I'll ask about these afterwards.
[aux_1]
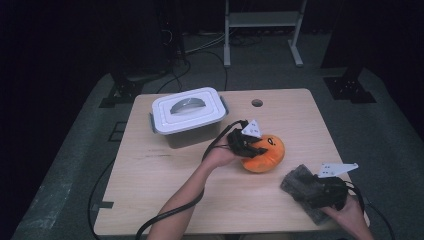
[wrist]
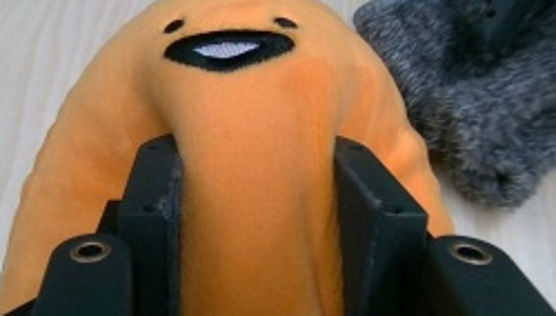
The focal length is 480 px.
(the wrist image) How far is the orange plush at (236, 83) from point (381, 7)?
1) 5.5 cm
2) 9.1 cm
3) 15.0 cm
3
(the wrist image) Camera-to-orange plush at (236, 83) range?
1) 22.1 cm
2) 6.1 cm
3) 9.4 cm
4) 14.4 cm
3
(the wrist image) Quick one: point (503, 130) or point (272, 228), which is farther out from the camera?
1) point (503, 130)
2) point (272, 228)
1
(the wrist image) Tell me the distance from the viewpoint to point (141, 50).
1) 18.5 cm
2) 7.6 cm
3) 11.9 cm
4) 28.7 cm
3
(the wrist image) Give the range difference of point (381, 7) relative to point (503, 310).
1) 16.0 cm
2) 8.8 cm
1
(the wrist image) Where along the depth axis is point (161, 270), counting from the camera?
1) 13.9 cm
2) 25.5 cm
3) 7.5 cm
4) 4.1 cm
3
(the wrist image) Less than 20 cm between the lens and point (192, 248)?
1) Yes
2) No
1
